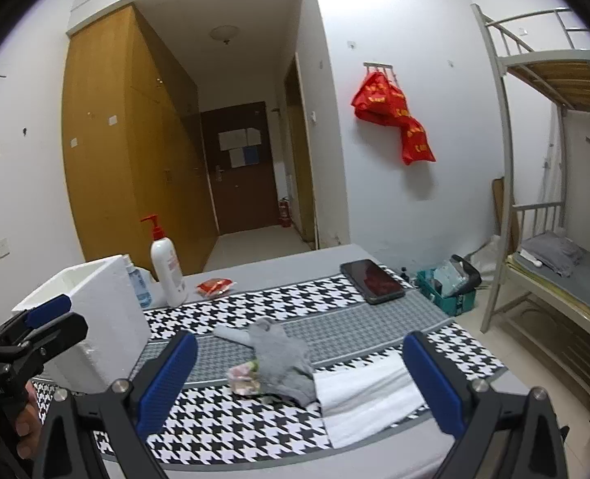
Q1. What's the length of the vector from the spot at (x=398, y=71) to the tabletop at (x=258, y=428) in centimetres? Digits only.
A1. 178.0

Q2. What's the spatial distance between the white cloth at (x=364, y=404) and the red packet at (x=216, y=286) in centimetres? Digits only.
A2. 37.9

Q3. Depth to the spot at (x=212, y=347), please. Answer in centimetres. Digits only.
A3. 34.9

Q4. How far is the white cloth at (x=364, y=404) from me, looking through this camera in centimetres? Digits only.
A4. 21.8

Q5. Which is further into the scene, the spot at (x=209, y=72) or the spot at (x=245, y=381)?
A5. spot at (x=209, y=72)

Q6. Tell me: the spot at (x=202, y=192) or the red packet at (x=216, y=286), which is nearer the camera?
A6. red packet at (x=216, y=286)

